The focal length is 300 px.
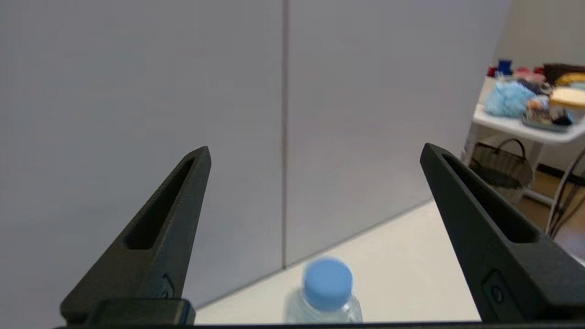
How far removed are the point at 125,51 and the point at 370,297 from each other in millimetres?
384

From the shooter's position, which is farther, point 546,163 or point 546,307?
point 546,163

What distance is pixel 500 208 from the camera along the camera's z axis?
8.8 centimetres

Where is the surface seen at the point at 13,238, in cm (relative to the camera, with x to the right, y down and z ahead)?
(-21.9, 5.4, 22.6)

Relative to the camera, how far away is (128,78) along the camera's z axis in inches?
8.80

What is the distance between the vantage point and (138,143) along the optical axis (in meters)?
0.247

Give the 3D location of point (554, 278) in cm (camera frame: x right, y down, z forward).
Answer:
(5.8, 2.5, 6.6)

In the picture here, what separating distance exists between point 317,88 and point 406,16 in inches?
5.78

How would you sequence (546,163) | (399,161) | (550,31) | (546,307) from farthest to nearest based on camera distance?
(546,163) → (550,31) → (399,161) → (546,307)

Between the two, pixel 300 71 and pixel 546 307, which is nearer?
pixel 546 307

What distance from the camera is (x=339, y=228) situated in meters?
0.460

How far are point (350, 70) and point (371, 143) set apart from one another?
116 mm

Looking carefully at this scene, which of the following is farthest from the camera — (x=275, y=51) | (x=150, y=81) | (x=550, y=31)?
(x=550, y=31)

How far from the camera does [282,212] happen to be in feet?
1.239

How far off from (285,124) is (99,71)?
172 mm

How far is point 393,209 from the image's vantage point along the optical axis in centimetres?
52.7

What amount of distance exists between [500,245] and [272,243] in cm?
33.8

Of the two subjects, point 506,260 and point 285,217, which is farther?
point 285,217

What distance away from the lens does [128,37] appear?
21.2cm

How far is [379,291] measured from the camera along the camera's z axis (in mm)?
399

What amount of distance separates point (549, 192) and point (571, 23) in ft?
3.145

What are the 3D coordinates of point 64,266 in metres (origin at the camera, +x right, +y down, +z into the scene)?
(-0.204, 0.086, 0.257)

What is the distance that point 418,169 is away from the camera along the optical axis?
1.698 feet
